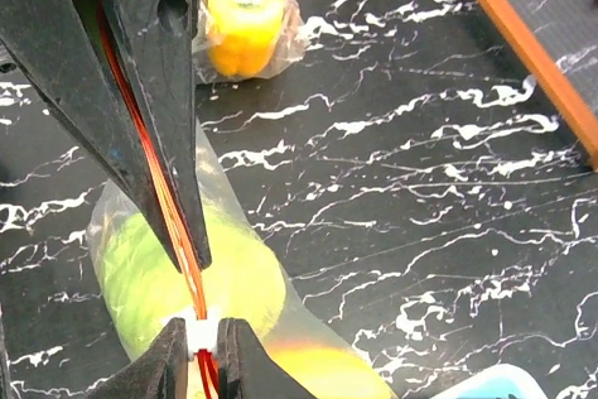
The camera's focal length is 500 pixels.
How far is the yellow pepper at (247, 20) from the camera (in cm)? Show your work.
Physical span: about 6.3 cm
Edge pixels: (208, 20), (283, 20)
Span in the image = 283 - 208 = 75 px
Distance = focal length * physical span / span in the image = 500 * 6.3 / 75 = 42.0 cm
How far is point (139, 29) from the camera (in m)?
0.12
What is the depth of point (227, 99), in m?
0.48
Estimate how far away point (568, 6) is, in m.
0.51
